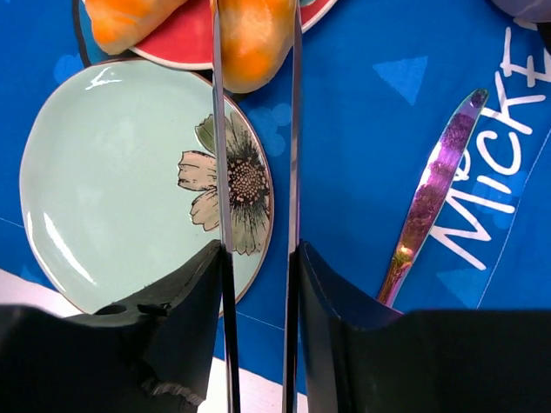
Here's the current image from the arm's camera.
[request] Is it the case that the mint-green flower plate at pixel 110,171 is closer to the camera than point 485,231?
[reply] No
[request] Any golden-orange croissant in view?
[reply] Yes
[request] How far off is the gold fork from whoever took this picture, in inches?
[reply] Not in the image
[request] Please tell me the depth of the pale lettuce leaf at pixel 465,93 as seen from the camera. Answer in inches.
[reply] Not in frame
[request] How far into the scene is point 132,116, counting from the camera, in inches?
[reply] 9.7
